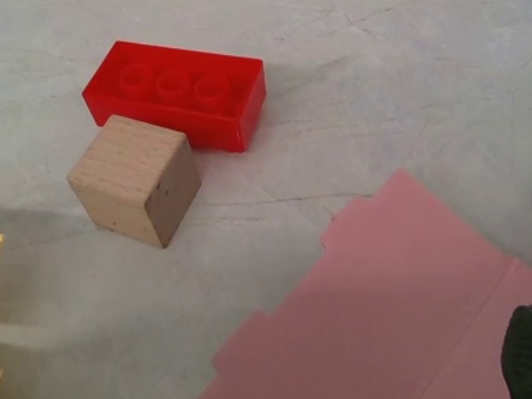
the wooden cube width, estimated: 0.041 meters
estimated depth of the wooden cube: 0.170 meters
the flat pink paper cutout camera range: 0.146 meters
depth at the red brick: 0.200 meters
